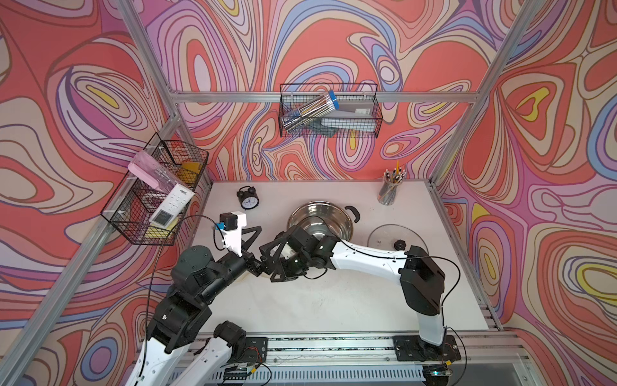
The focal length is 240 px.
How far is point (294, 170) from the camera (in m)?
1.21
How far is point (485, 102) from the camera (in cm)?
90.7
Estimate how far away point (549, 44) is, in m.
0.66
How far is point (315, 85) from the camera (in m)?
0.91
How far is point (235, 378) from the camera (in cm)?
73.0
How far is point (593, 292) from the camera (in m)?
0.56
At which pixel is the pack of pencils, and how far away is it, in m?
(326, 103), 0.788 m
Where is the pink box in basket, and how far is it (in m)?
(151, 170), 0.729 m
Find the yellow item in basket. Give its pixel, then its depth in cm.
(189, 171), 78.9 cm
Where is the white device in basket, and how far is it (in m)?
(170, 210), 0.704 m
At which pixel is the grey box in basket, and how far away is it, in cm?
(351, 115), 89.4 cm
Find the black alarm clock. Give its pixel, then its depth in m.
(248, 200), 1.082 m
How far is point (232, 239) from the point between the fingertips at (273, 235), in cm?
12.0
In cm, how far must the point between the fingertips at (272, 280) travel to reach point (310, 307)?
17.8
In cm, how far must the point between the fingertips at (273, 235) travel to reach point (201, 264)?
20.6
